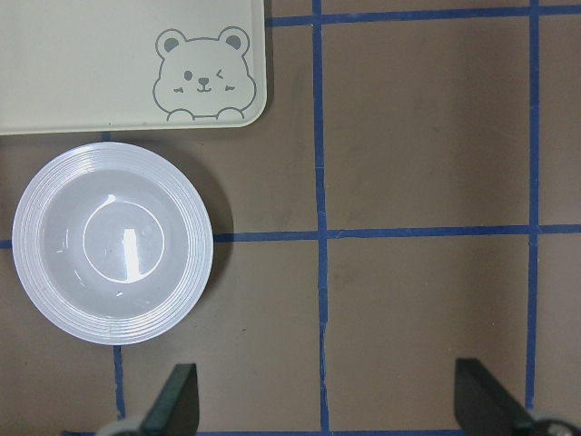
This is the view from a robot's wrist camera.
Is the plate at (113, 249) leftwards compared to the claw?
yes
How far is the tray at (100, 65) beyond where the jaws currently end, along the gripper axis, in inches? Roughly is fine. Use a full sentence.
The fingertips would come level with the tray at (100, 65) after a forward move of 13 inches.
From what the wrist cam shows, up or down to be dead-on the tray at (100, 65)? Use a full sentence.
To line up on the tray at (100, 65), the camera view shows the gripper should go up.
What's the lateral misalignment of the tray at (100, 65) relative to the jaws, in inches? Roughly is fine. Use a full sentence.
To line the gripper up with the tray at (100, 65), it needs to move 9 inches to the left.
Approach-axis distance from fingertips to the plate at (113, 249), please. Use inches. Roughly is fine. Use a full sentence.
The fingertips would come level with the plate at (113, 249) after a forward move of 13 inches.
